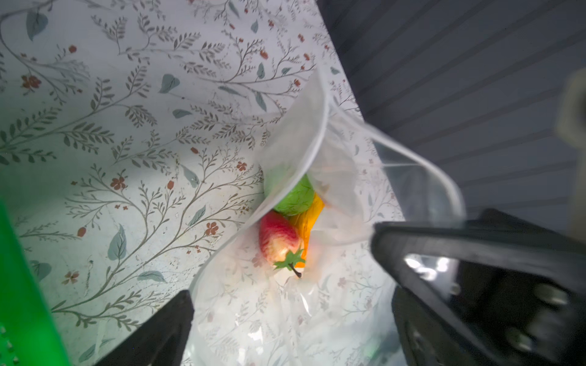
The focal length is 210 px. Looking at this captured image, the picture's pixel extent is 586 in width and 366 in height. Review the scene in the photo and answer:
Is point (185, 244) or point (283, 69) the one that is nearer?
point (185, 244)

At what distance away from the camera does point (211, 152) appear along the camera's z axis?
0.909 ft

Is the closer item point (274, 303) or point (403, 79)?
point (274, 303)

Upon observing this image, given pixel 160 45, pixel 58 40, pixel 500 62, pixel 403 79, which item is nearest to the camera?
pixel 58 40

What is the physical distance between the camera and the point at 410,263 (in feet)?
0.323

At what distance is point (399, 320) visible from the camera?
0.091 metres

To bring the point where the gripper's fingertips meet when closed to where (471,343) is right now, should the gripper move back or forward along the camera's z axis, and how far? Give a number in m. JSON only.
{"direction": "back", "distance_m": 0.032}

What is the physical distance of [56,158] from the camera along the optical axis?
195mm

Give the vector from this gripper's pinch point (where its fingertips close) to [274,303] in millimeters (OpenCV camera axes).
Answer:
(-25, 104, 189)

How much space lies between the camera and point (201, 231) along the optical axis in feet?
0.824

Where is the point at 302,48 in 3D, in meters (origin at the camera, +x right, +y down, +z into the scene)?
(0.019, -0.260, 0.423)

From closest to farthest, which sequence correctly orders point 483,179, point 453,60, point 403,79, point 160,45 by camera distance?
point 160,45 → point 453,60 → point 483,179 → point 403,79

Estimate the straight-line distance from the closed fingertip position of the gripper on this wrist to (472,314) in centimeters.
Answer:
9.1

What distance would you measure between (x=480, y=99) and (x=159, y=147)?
21.27 inches

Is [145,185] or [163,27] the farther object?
[163,27]

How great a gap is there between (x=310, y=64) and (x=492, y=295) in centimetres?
43.8

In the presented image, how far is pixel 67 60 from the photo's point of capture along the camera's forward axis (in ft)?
0.701

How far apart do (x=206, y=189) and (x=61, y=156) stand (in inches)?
5.29

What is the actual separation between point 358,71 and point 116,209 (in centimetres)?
56.6

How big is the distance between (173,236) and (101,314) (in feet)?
0.273

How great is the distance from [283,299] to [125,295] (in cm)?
18.2

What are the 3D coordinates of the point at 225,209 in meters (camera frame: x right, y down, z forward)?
(-0.089, 0.033, 0.273)

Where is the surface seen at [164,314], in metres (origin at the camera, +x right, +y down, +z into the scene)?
(-0.048, 0.046, 0.076)

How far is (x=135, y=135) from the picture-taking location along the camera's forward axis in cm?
23.3

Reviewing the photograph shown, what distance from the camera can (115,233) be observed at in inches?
8.16

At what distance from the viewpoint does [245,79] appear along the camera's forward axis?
0.331 metres

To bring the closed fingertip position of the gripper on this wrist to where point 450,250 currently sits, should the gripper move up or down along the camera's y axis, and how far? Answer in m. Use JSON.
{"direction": "up", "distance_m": 0.024}
